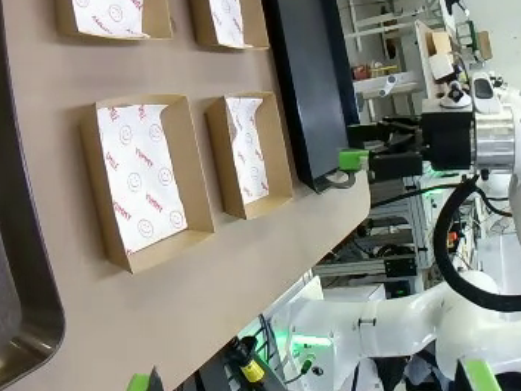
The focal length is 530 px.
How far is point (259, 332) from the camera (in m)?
0.904
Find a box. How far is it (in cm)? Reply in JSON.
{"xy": [174, 118], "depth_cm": 51.0}
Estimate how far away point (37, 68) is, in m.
0.368
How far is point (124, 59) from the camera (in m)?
0.466
